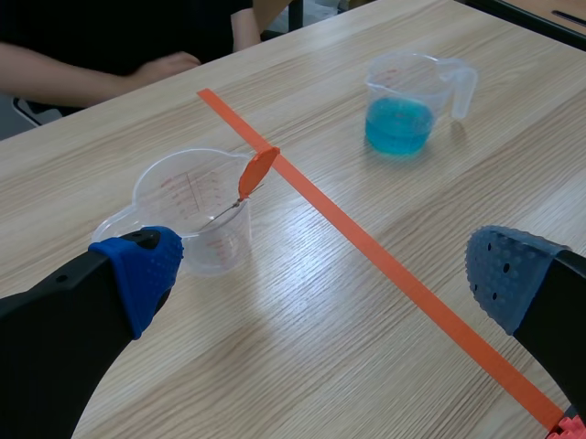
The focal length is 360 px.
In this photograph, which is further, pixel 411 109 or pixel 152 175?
pixel 411 109

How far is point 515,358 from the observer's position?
0.948 ft

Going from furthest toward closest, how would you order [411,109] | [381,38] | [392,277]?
[381,38]
[411,109]
[392,277]

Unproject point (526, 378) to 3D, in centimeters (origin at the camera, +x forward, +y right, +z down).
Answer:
(28.0, 18.1, 11.9)

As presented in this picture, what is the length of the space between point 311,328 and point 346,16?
58.5 cm

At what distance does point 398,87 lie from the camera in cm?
43.9

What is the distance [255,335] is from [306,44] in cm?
49.0

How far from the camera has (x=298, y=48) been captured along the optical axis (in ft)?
1.91

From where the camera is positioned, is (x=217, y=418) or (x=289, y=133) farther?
(x=289, y=133)

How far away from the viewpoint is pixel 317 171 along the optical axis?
1.362ft

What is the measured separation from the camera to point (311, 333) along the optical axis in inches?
11.88

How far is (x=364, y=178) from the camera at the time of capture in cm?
40.8

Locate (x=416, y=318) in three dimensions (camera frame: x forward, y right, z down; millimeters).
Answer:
(309, 104, 79)

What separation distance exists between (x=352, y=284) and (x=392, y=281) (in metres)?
0.04

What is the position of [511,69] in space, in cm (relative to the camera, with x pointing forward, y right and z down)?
(54.6, 33.1, -24.2)

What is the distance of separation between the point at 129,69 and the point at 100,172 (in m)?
0.33

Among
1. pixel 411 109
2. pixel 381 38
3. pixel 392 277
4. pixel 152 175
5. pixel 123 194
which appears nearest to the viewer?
pixel 152 175

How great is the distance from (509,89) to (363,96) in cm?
21.5

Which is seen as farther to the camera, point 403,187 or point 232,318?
point 403,187

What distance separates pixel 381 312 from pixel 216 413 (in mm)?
155

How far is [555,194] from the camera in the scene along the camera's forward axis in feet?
1.29

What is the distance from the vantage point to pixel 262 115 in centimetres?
47.8

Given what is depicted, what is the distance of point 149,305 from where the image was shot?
99 millimetres
